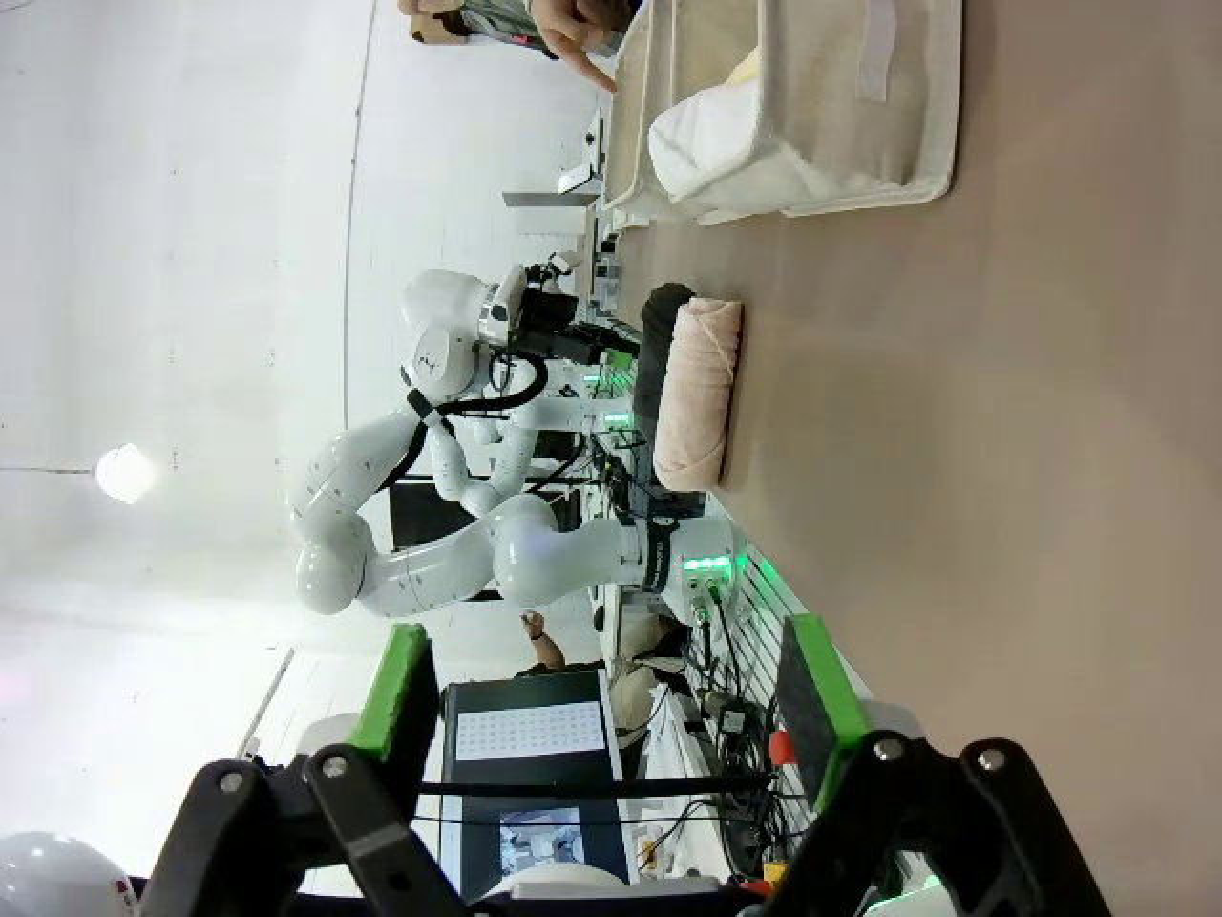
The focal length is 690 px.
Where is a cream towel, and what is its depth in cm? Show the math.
Position in the image: (690, 449)
Edge pixels: (683, 490), (710, 301)
Span in the image = √((710 - 683)² + (490 - 301)²) = 191 px
Real span ≈ 21.0 cm
Depth = focal length × real span / span in the image = 690 × 21.0 / 191 = 75.9 cm
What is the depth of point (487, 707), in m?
1.440
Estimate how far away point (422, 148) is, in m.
4.523
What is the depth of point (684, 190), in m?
0.499
